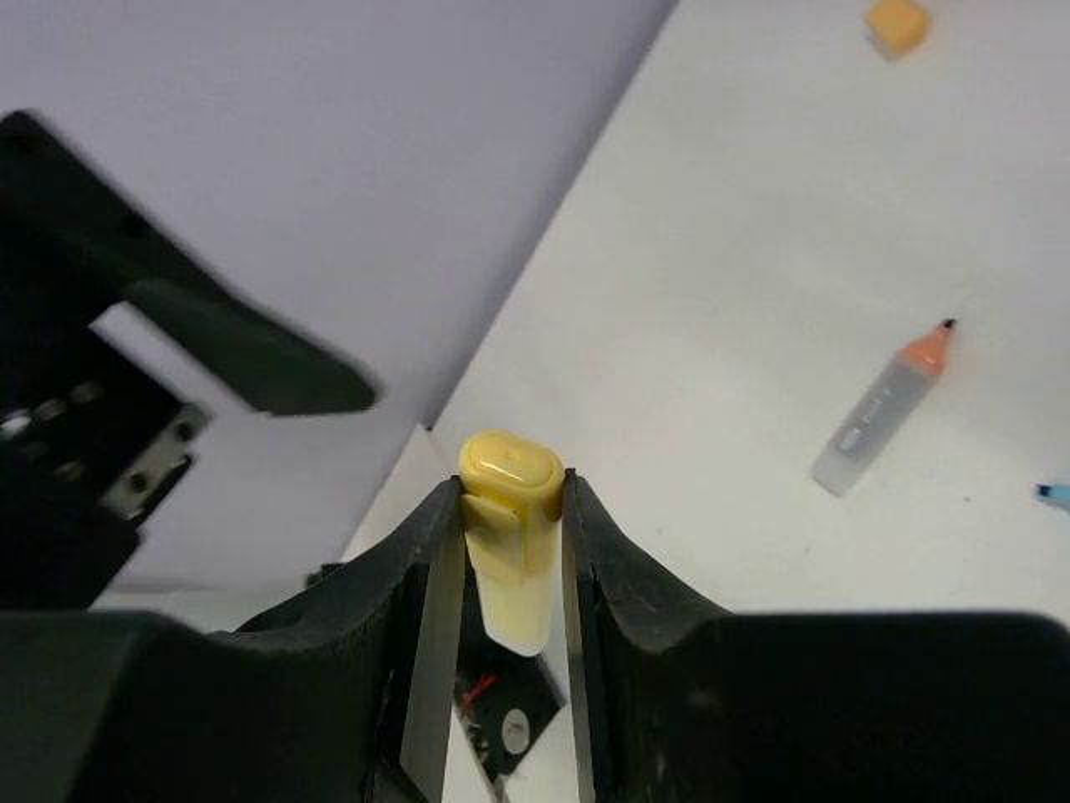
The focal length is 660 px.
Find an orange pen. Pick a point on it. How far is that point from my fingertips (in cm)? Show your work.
Where the fingertips would meet: pixel (515, 492), depth: about 14.9 cm
Orange pen: pixel (915, 368), depth: about 32.8 cm
Forward = object depth - fingertip depth = 32.8 - 14.9 = 17.9 cm
Right of the fingertips: about 19.4 cm
Down from the fingertips: about -3.8 cm
Total distance = sqrt(forward^2 + right^2 + down^2) = sqrt(17.9^2 + 19.4^2 + (-3.8)^2) = 26.7 cm
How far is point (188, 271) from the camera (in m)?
0.18
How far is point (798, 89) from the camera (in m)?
0.46
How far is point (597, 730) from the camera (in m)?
0.06
